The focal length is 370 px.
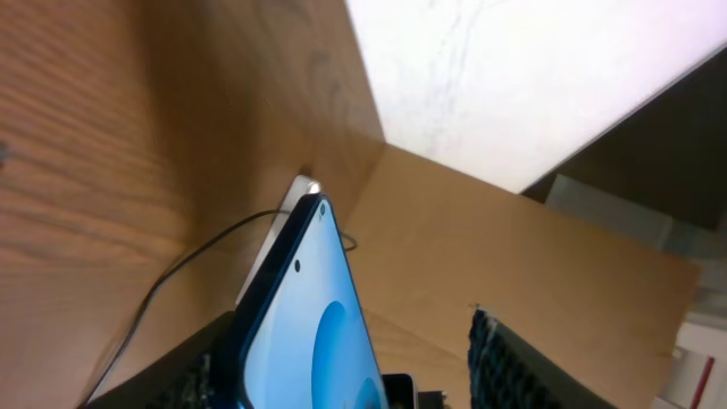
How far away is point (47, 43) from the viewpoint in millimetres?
183

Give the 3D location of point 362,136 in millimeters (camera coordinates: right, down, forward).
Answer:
(-7, -142, 767)

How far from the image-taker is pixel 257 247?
0.516 m

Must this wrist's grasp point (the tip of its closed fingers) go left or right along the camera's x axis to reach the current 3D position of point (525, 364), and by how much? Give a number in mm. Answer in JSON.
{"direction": "right", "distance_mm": 31}

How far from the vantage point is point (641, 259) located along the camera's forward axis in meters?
0.802

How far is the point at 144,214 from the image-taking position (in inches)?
11.50

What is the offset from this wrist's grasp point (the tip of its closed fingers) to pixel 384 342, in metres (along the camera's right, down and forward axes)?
(0.045, 0.302, 0.806)

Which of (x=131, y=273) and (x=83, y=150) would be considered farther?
(x=131, y=273)

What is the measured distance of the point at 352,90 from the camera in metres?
0.598

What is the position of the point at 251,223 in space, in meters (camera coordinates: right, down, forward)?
(-0.145, 0.023, 0.468)

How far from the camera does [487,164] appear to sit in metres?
0.788

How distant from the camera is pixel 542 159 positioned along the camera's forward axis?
25.40 inches

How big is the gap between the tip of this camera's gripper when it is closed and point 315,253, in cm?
2.8

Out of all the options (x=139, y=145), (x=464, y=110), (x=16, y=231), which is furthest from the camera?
(x=464, y=110)

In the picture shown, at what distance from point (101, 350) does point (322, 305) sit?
0.304 m

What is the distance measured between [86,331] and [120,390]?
0.986ft

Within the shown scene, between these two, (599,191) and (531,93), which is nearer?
(531,93)

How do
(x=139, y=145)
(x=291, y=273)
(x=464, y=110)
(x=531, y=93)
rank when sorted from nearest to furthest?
(x=291, y=273) → (x=139, y=145) → (x=531, y=93) → (x=464, y=110)

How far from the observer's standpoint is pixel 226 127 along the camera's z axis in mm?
342

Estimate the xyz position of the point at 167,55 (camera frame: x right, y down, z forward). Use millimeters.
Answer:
(-136, -103, 250)

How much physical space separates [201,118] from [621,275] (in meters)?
0.891

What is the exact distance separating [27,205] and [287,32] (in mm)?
262

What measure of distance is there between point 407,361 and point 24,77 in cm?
86.9

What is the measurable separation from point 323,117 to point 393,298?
53.5cm

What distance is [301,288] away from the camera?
0.327ft

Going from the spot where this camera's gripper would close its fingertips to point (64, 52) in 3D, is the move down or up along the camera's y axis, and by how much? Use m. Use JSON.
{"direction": "up", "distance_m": 0.114}

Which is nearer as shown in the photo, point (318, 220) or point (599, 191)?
point (318, 220)
